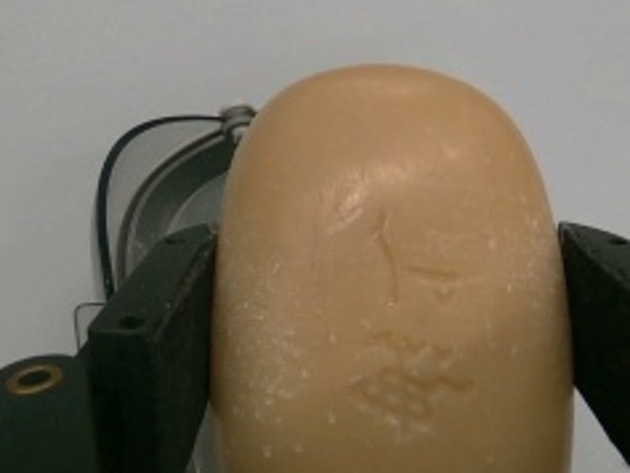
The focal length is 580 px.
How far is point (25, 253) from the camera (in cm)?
18.1
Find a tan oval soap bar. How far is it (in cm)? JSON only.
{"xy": [394, 383], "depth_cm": 7.5}
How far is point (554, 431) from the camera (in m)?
0.080
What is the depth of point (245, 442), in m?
0.077
